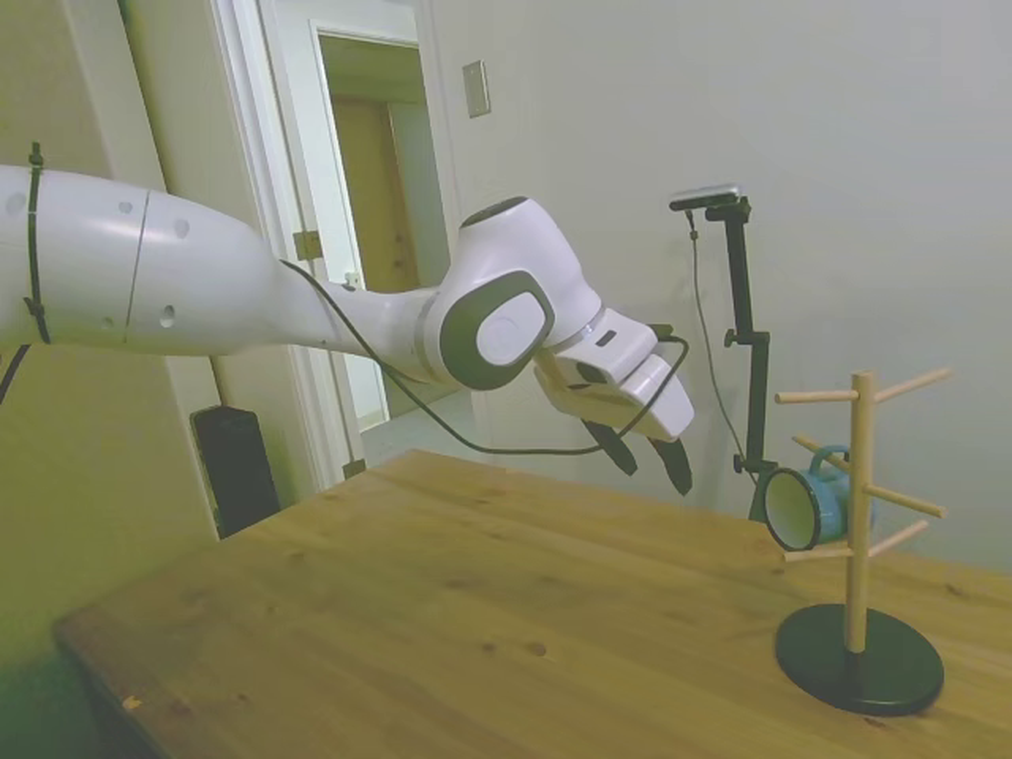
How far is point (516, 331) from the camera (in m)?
0.520
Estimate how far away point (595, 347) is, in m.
0.567
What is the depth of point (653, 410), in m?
0.552
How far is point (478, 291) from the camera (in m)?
0.514
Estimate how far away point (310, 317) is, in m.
0.545
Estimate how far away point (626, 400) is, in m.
0.589
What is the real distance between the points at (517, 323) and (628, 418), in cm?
16.3
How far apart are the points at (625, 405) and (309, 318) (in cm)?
30.0
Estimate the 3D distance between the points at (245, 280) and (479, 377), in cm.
19.4
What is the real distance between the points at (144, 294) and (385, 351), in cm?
24.4
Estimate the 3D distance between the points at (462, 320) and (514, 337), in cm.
4.8
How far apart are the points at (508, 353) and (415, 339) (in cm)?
8.9
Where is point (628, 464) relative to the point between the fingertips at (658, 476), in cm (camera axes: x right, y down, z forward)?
-2.8, -1.0, 2.9
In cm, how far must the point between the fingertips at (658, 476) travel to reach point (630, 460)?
4.2
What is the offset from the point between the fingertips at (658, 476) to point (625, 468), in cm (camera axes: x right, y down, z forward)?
-3.2, -0.5, 2.8
